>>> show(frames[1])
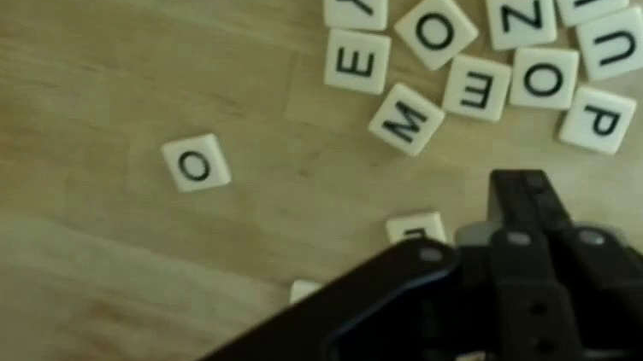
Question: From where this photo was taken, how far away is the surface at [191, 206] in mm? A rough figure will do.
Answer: 236

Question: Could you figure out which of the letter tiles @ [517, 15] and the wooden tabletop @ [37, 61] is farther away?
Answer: wooden tabletop

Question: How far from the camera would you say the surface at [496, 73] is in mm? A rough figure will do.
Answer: 184

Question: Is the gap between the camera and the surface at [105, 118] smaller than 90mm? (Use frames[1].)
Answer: no

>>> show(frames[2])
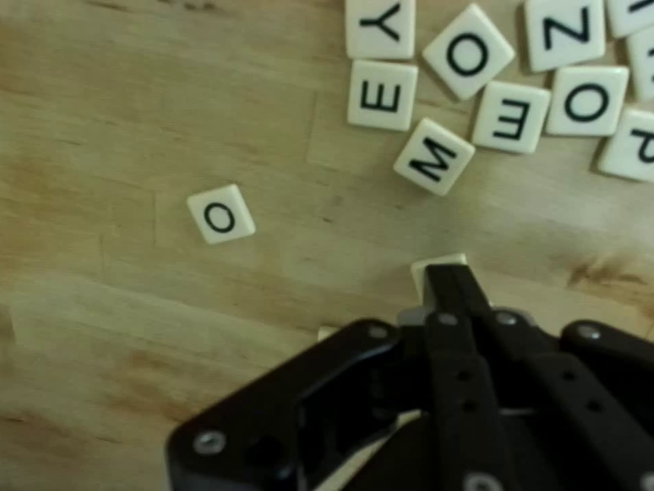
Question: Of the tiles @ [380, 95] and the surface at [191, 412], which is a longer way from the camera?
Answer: surface at [191, 412]

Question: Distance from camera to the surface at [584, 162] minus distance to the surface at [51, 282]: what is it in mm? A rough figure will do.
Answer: -62

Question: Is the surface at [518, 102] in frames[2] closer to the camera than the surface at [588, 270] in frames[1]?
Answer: no

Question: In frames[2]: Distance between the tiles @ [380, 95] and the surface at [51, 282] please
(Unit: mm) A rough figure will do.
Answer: 154

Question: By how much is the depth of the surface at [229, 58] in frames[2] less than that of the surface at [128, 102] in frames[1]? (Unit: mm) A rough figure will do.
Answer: 69

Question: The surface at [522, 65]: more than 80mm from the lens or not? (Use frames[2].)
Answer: yes

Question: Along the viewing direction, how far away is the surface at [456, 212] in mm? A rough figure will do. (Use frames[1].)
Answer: 213

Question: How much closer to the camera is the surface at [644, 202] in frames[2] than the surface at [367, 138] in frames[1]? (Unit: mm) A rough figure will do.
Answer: 58

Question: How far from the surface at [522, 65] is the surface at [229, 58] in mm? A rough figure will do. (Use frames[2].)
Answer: 85

